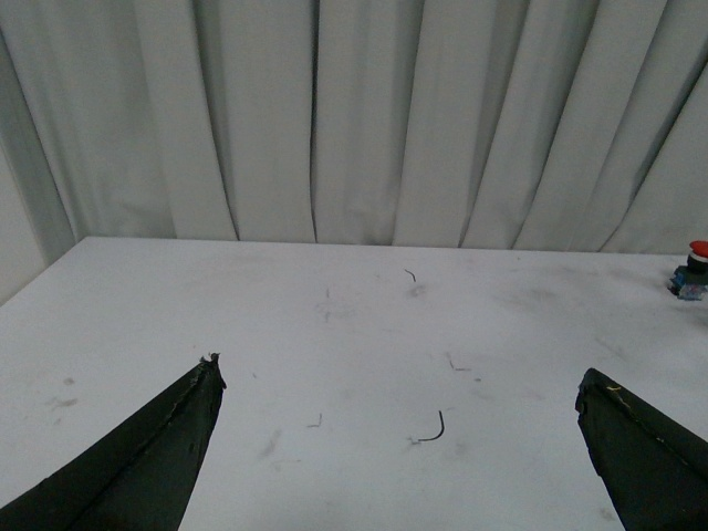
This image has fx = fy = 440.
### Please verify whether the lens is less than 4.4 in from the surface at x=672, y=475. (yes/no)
Yes.

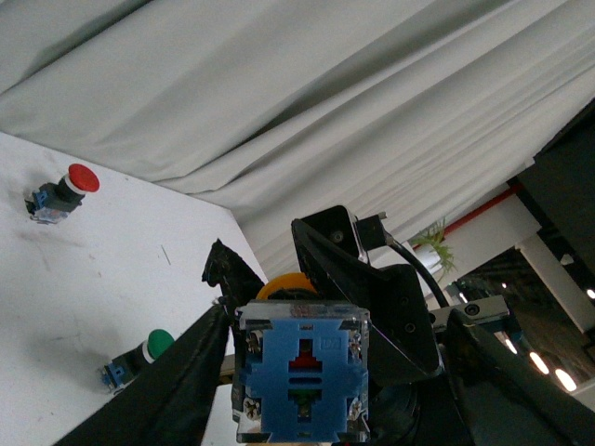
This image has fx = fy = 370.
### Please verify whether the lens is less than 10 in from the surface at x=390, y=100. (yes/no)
No.

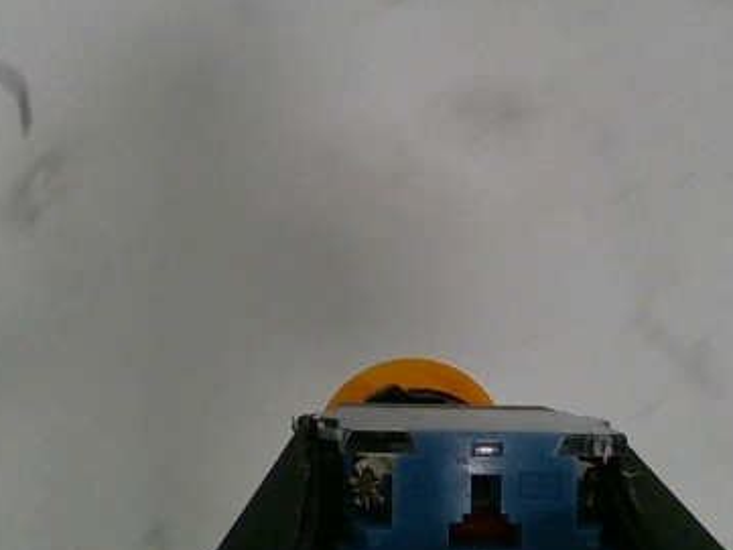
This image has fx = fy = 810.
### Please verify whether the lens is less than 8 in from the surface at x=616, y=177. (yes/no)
No.

